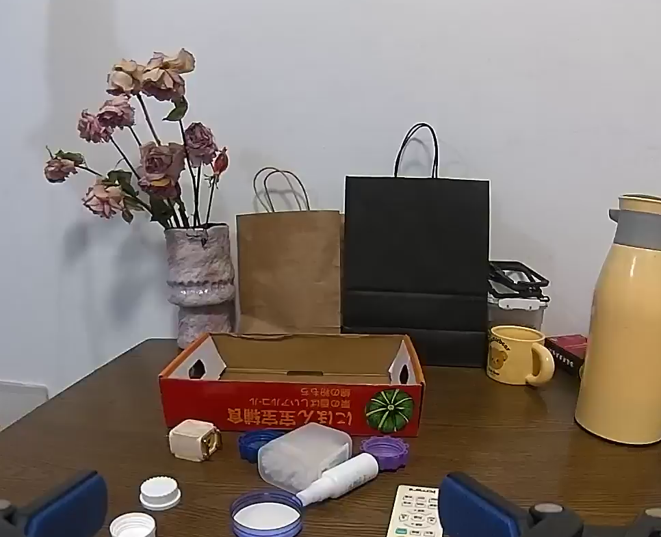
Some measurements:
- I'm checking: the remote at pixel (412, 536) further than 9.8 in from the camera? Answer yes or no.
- yes
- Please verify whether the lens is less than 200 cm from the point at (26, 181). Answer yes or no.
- yes
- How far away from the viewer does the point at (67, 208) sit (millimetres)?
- 1081 mm
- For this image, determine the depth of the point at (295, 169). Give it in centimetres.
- 99.9 cm
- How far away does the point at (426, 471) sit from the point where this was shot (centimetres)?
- 51.9 cm
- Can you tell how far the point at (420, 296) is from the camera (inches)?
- 34.7 in
